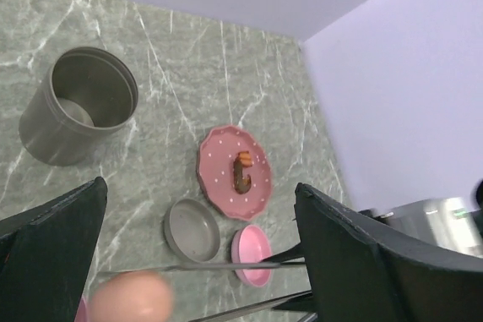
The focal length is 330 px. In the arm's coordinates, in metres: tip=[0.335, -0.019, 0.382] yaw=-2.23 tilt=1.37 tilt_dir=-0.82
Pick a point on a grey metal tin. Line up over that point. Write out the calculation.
Grey metal tin: at (82, 112)
Spot straight below the gripper: (30, 259)
Offset right in the image: about 0.023 m
Offset up in the image: about 0.218 m
Image right, in the arm's axes = (cos(yaw), sin(yaw)) = (cos(-2.23), sin(-2.23)) = (-0.612, -0.790)
Image up, in the arm's axes = (-sin(yaw), cos(yaw)) = (0.790, -0.612)
Move = offset right * image right + offset up * image up = 0.023 * (-0.612, -0.790) + 0.218 * (0.790, -0.612) = (0.158, -0.152) m
Goal = tip + move = (0.335, -0.019) + (0.158, -0.152) = (0.493, -0.171) m
Distance to move = sqrt(0.158^2 + (-0.152)^2) = 0.219 m
Already lined up (within 0.02 m)? 0.219 >= 0.02, so no
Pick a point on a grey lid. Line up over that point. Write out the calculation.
Grey lid: at (192, 230)
Spot straight below the gripper: (30, 259)
Offset right in the image: about 0.245 m
Offset up in the image: about 0.069 m
Image right, in the arm's axes = (cos(yaw), sin(yaw)) = (cos(-2.23), sin(-2.23)) = (-0.612, -0.790)
Image up, in the arm's axes = (-sin(yaw), cos(yaw)) = (0.790, -0.612)
Move = offset right * image right + offset up * image up = 0.245 * (-0.612, -0.790) + 0.069 * (0.790, -0.612) = (-0.095, -0.236) m
Goal = tip + move = (0.335, -0.019) + (-0.095, -0.236) = (0.240, -0.255) m
Distance to move = sqrt((-0.095)^2 + (-0.236)^2) = 0.254 m
Already lined up (within 0.02 m)? 0.254 >= 0.02, so no
